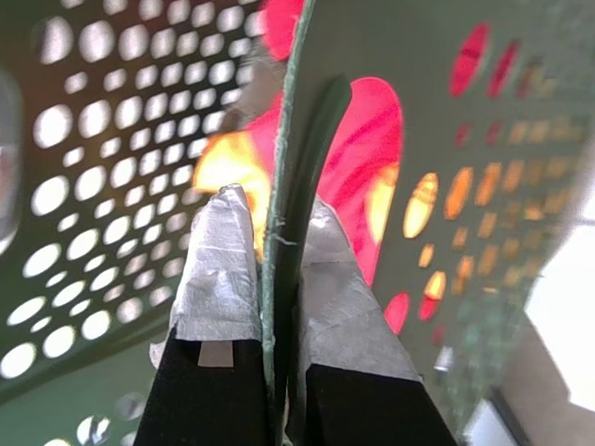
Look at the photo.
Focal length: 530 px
How far off is the surface at (65, 283) from whoever took this picture? Tell me briefly. Close to 25.5cm.
Out of the surface at (107, 281) and the surface at (63, 157), which is closer in? Tell me briefly. That's the surface at (63, 157).
Am I right that the surface at (91, 56) is closer to the camera than the surface at (163, 92), or not? yep
the surface at (184, 109) further than 70cm from cam nope
